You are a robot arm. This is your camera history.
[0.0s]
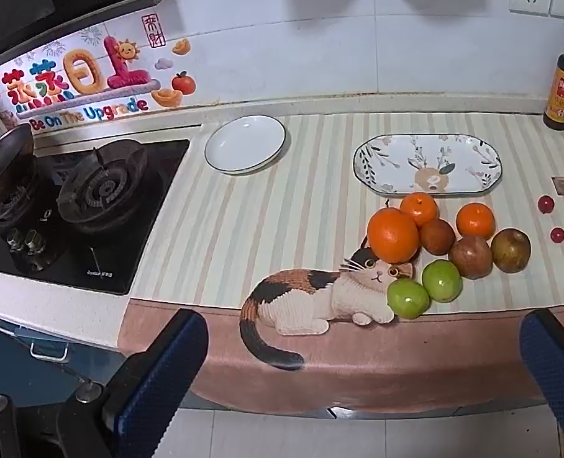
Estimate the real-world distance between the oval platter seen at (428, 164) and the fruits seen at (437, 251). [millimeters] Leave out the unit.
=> 208
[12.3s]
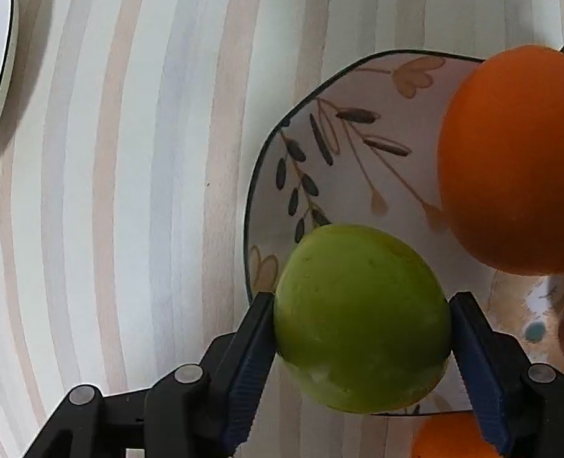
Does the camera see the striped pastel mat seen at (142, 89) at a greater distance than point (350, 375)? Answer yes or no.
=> yes
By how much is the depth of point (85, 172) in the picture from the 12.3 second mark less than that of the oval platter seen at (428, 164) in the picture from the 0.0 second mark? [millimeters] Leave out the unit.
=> 488
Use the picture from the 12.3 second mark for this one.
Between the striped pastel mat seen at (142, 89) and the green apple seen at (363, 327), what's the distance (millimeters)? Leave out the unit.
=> 152
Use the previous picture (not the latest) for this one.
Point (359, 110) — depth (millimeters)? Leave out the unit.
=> 806
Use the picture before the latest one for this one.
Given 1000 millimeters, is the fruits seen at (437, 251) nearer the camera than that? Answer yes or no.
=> yes
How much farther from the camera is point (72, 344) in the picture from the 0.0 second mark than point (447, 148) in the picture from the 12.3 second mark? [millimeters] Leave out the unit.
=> 560
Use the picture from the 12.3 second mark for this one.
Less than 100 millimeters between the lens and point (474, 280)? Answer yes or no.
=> no
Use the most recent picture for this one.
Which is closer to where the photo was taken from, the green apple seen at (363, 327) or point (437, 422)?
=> green apple seen at (363, 327)
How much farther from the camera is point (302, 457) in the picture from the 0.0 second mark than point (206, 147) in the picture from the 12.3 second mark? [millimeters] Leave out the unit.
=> 911
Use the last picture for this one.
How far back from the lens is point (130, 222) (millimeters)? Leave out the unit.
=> 181
